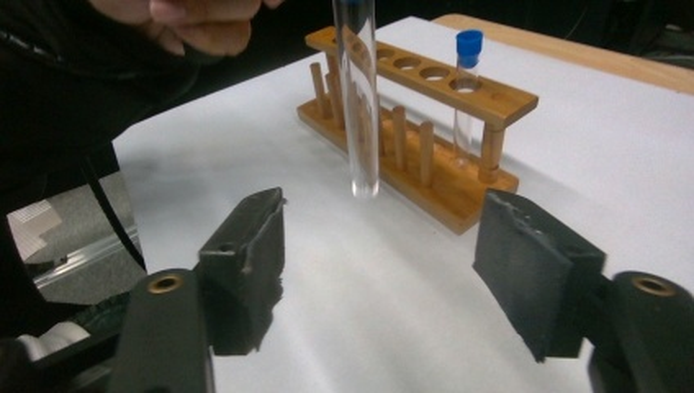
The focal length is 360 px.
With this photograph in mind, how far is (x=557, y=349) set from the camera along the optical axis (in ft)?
0.24

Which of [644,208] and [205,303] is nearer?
[205,303]

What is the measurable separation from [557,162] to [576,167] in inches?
0.59

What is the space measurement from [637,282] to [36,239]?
5.712ft

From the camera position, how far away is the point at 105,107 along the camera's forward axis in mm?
265

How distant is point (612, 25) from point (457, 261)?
1.60 metres

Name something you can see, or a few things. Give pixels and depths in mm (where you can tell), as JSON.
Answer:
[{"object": "wooden rack", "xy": [426, 123]}, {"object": "white table", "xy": [367, 302], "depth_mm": 233}]

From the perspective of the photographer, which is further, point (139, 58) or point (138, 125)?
point (138, 125)

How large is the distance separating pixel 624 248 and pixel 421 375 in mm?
162

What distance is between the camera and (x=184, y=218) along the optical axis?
1.048 ft

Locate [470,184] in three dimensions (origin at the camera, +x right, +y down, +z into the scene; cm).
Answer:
(9.7, -0.9, 27.8)

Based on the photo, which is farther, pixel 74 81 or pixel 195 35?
pixel 74 81

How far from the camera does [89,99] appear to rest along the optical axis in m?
0.25

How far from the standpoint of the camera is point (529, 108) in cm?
22.7

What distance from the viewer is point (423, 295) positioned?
0.23m

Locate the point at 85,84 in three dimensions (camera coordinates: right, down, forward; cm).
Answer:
(-18.1, -7.8, 24.5)

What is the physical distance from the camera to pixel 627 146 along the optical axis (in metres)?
0.30

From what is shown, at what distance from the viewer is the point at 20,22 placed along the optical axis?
0.703 ft
